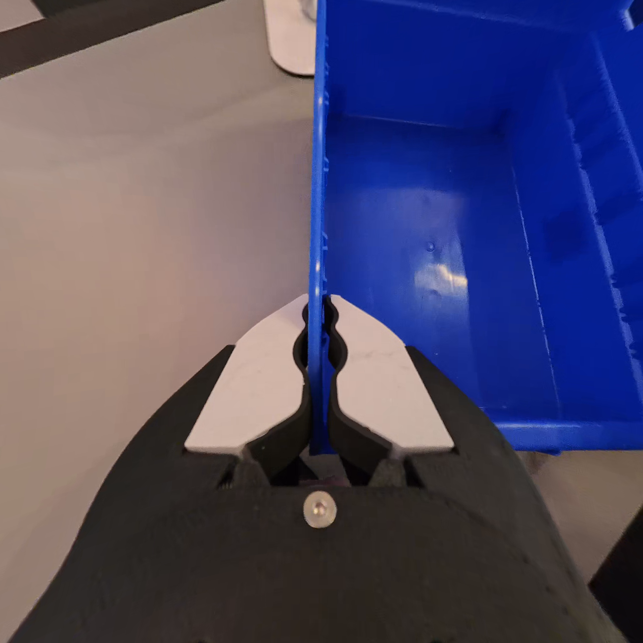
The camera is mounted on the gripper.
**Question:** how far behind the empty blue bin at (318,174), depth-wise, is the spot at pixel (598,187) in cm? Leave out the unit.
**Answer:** 6.2

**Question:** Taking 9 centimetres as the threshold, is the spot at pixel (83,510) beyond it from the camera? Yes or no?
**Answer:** yes

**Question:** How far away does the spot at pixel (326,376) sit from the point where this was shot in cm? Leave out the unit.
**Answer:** 18.1

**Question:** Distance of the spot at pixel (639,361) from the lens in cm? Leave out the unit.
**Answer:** 16.0

